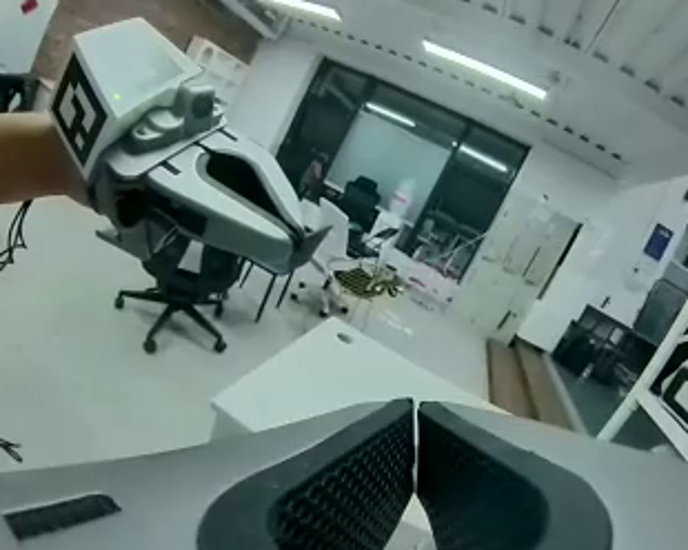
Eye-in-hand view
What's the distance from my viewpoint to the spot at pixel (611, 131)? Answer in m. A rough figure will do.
2.70m
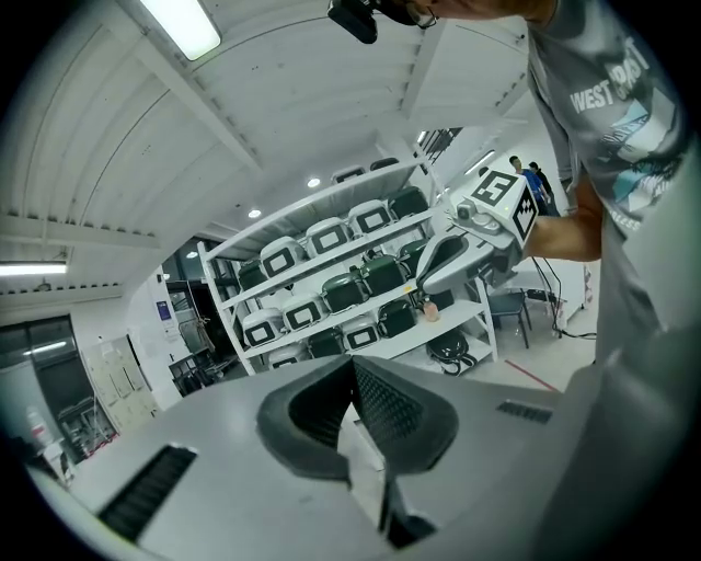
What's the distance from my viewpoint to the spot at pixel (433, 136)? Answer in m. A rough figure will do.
3.38m
